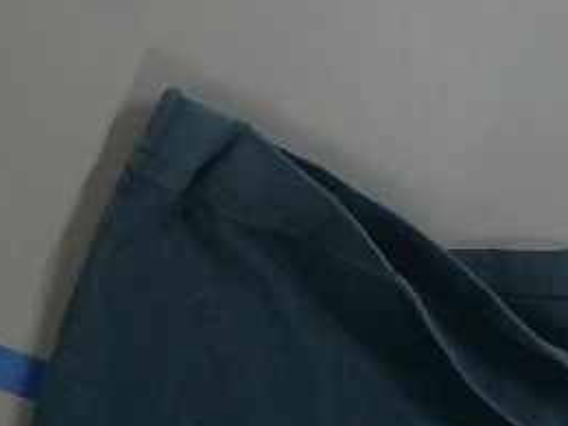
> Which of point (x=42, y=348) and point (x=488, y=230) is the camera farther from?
point (x=488, y=230)
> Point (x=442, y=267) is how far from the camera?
roughly 12.2 inches
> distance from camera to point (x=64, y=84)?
roughly 11.0 inches
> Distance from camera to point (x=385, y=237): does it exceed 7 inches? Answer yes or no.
yes
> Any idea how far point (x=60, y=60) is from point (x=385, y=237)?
roughly 4.1 inches
